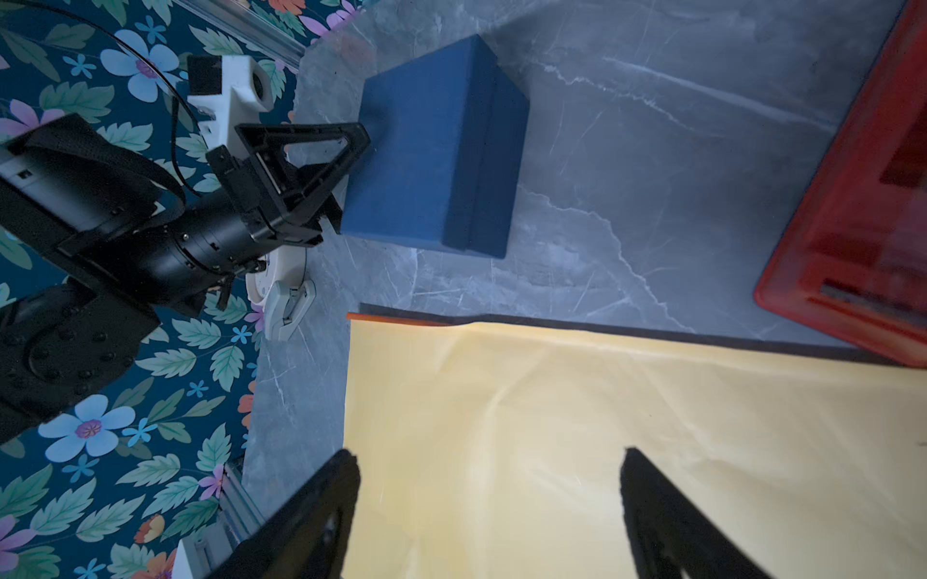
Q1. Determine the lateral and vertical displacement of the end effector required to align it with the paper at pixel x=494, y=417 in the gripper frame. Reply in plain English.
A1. Shift 0.012 m to the right and 0.116 m down.

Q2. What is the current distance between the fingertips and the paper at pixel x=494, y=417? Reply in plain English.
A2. roughly 0.170 m

